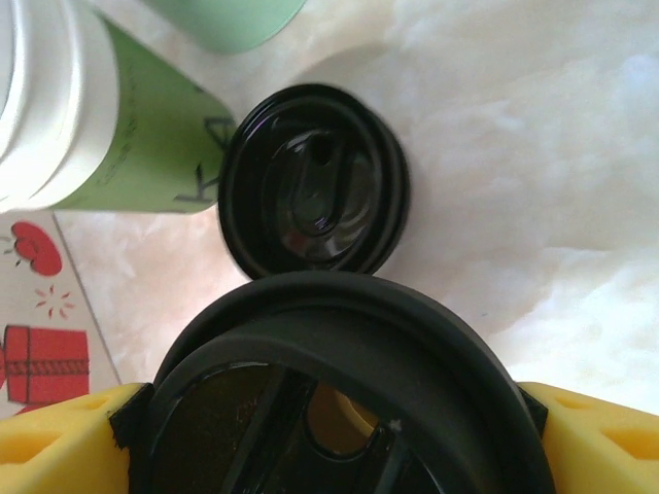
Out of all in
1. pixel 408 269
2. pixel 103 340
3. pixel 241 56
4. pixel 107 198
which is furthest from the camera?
pixel 103 340

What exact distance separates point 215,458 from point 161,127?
0.398ft

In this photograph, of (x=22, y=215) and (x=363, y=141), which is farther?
(x=22, y=215)

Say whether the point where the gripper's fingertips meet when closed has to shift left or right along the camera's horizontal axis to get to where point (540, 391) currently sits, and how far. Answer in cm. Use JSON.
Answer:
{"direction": "right", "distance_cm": 4.3}

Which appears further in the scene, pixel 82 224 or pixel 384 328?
pixel 82 224

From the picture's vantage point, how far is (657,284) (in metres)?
0.148

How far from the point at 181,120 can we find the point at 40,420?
4.87 inches

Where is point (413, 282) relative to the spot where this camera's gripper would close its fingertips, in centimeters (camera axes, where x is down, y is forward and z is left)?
(-2.1, 9.1, -3.7)

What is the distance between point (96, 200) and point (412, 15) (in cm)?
16.0

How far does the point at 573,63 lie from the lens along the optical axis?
0.162 metres

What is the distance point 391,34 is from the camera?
0.630ft

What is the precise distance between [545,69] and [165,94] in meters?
0.154

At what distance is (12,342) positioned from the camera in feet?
0.716

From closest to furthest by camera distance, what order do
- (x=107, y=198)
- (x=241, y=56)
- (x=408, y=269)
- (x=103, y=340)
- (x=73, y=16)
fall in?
(x=73, y=16)
(x=107, y=198)
(x=408, y=269)
(x=241, y=56)
(x=103, y=340)

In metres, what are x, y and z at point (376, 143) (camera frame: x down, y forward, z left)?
(-0.041, 0.153, -0.018)

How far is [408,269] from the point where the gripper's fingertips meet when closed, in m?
0.102

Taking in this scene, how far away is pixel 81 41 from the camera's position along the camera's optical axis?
11.8 cm

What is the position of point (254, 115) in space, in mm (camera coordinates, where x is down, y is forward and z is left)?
(-61, 182, 34)

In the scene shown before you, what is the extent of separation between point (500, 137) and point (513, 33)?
0.045 m

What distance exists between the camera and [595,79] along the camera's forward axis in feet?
0.519

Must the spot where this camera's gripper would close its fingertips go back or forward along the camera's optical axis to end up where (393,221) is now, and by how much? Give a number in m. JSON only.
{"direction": "forward", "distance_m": 0.061}

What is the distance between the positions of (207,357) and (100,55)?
10.6 cm

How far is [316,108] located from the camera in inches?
6.60

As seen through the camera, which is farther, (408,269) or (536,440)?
(408,269)

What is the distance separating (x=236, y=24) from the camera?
0.205 meters

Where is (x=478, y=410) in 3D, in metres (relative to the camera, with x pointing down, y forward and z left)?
(0.026, 0.067, -0.025)

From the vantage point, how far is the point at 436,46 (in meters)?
0.184
